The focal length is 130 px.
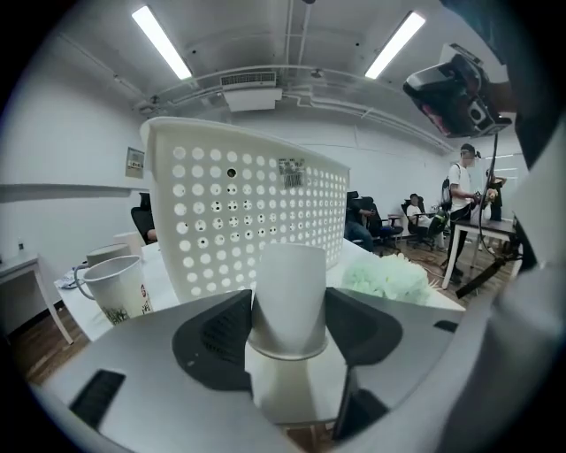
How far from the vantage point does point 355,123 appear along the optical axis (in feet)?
7.721

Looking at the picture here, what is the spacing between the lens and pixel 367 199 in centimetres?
254.3

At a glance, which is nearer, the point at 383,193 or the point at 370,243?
the point at 370,243

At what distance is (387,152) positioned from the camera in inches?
97.42

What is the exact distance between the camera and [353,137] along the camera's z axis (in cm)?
240.5

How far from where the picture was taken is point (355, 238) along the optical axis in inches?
79.13

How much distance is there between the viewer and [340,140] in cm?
240.9

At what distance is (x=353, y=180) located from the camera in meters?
2.545

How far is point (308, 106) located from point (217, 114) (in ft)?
6.214

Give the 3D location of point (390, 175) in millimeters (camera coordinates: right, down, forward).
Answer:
(2460, -1176, 2564)

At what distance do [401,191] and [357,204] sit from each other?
1.618 m

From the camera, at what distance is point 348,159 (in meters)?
2.476

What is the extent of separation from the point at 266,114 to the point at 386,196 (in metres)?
3.198

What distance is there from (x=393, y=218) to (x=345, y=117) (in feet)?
7.942

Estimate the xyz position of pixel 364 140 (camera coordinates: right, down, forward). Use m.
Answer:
(1.755, -1.900, 2.419)

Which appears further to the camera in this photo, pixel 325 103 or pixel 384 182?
pixel 384 182
